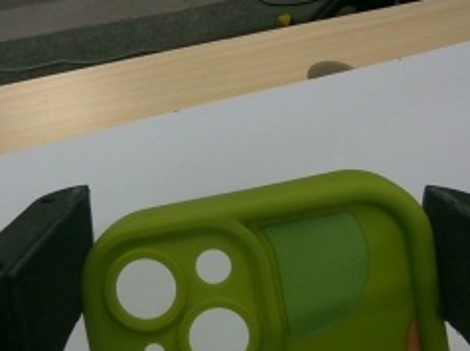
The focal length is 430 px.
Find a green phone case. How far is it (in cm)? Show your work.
Pixel: (261, 300)
Edge pixels: (83, 293), (437, 293)
Apparent size = 437 - 83 = 354 px
Actual size ≈ 7.0 cm
Distance = focal length · actual size / apparent size = 430 · 7.0 / 354 = 8.5 cm
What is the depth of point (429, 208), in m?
0.089
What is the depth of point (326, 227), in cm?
8.6
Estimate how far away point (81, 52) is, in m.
1.415
